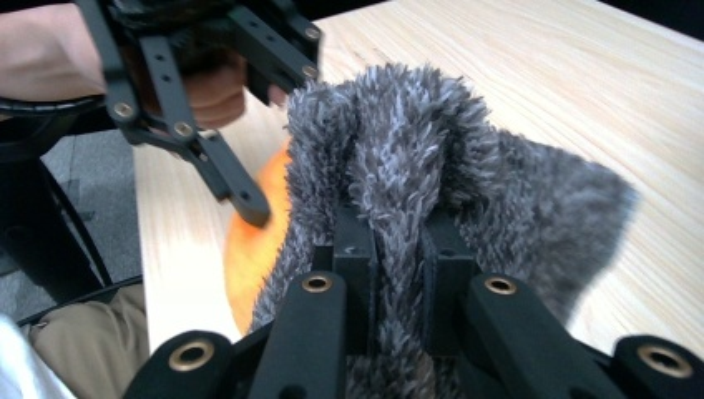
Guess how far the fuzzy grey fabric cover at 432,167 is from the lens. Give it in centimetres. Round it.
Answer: 8 centimetres.
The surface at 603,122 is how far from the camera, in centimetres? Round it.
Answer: 32 centimetres.
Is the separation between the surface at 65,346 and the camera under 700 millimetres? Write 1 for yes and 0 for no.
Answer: 1
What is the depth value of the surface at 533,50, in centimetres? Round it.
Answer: 41 centimetres.
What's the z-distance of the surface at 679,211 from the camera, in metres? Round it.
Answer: 0.26 metres.
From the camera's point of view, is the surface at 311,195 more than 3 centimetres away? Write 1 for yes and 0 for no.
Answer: 1
